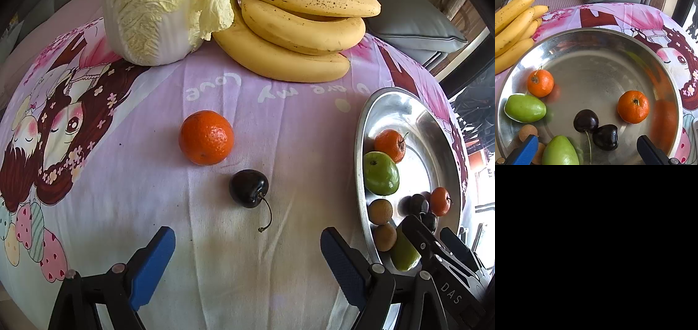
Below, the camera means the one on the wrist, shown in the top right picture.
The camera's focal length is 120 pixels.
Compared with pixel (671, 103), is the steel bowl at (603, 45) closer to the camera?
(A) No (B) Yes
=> A
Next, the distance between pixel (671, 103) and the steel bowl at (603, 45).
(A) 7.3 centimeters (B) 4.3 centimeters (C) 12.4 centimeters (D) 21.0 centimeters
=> C
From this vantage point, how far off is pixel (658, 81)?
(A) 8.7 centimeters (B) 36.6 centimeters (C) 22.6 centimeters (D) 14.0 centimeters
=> D
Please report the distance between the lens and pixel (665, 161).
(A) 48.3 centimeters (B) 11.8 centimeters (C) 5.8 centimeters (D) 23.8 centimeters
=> C
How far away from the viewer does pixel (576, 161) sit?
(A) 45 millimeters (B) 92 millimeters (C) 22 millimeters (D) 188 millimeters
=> B
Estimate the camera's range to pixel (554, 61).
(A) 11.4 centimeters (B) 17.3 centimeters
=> B
